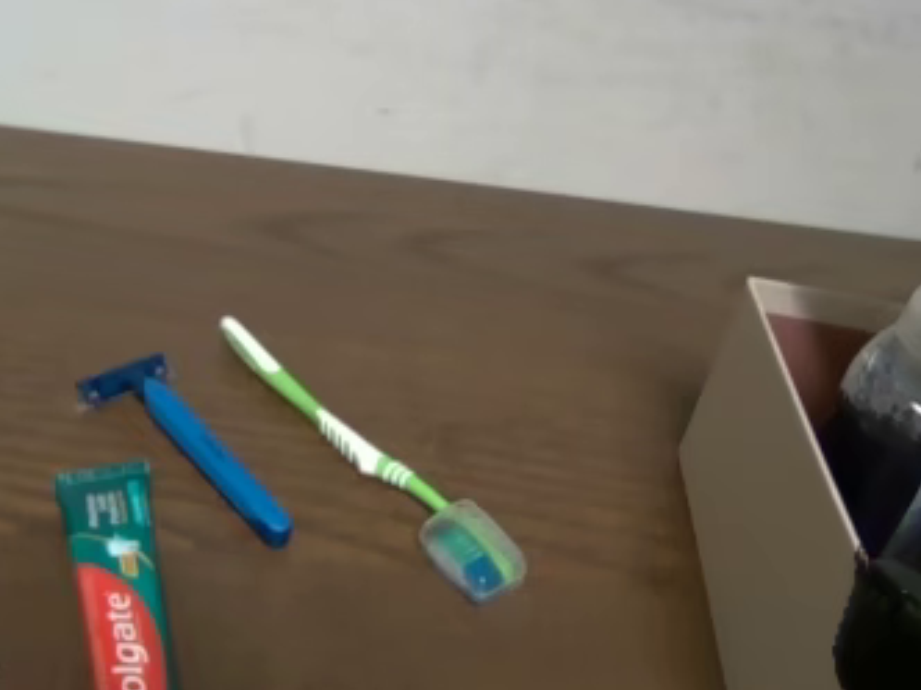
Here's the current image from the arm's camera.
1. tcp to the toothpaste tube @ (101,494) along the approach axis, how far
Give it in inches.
7.3 in
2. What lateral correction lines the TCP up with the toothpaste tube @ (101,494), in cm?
left: 10.4 cm
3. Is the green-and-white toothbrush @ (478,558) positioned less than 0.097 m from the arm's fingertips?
no
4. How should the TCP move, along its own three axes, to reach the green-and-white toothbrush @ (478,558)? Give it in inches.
right: 1.1 in / down: 5.8 in / forward: 6.8 in
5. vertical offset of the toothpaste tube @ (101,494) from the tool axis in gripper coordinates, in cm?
down: 13.0 cm
